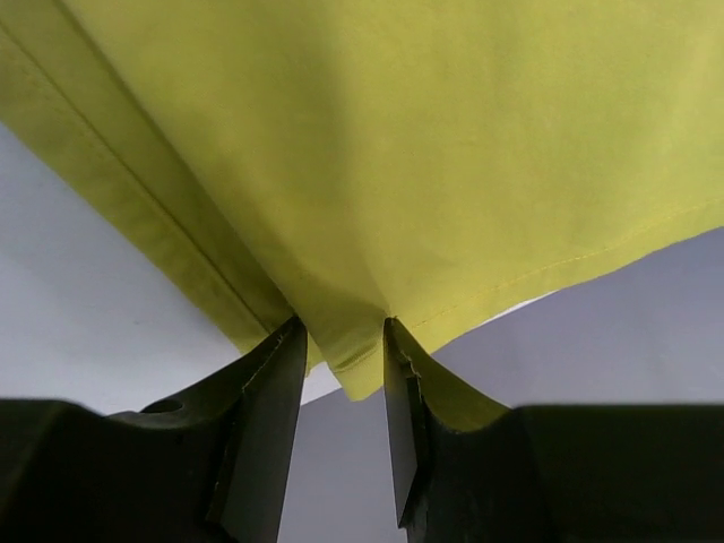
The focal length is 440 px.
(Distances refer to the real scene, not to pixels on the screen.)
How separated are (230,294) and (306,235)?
0.094 feet

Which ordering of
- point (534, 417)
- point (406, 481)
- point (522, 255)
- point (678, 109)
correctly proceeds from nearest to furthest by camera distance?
point (534, 417)
point (406, 481)
point (678, 109)
point (522, 255)

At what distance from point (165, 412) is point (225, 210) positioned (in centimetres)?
5.2

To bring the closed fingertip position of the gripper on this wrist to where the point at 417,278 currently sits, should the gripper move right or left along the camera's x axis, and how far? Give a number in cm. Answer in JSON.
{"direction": "right", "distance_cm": 2.5}

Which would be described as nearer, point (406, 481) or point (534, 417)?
point (534, 417)

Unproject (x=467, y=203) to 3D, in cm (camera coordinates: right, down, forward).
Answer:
(3.1, -2.2, 13.1)

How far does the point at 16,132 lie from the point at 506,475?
96 mm

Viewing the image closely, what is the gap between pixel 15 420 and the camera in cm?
3.2

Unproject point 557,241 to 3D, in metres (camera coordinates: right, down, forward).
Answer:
(0.069, -0.013, 0.155)

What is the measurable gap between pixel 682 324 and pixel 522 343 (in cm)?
9.3

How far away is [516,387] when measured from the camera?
0.24 metres

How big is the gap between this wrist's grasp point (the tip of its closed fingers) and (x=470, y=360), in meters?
0.11

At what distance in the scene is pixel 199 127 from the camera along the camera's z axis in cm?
8.8

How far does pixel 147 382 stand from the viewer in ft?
0.50

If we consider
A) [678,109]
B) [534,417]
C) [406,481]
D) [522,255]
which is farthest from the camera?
[522,255]

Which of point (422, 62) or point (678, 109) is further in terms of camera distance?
point (678, 109)

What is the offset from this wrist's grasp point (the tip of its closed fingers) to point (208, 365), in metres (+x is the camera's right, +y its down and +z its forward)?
(-0.048, 0.015, 0.007)

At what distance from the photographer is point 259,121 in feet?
0.30

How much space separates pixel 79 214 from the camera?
97 millimetres

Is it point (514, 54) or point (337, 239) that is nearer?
point (514, 54)

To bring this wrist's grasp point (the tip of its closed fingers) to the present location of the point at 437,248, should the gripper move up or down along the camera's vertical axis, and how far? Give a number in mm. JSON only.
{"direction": "up", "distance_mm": 26}

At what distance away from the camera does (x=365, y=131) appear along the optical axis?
101mm

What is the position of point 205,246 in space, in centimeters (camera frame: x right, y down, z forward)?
(-4.0, -0.8, 11.2)

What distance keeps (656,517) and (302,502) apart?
9.21 inches

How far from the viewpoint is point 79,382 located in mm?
142

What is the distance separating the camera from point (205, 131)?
0.09 meters

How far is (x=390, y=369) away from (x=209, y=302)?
5.5 centimetres
